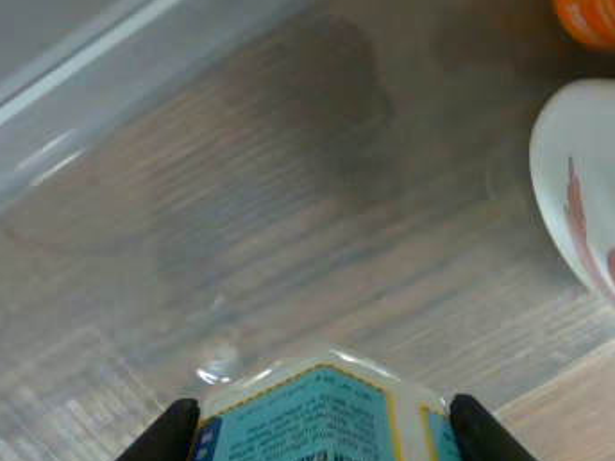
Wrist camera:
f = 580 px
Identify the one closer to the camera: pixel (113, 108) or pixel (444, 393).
Pixel (113, 108)
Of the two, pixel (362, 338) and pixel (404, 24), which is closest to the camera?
Pixel (404, 24)
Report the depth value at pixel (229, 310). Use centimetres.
13.9 centimeters
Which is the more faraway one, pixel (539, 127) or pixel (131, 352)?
Pixel (131, 352)
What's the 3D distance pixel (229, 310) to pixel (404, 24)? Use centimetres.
7.6 centimeters
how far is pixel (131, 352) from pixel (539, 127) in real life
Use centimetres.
10.6 centimeters
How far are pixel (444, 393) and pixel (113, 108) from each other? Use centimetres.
10.5 centimeters
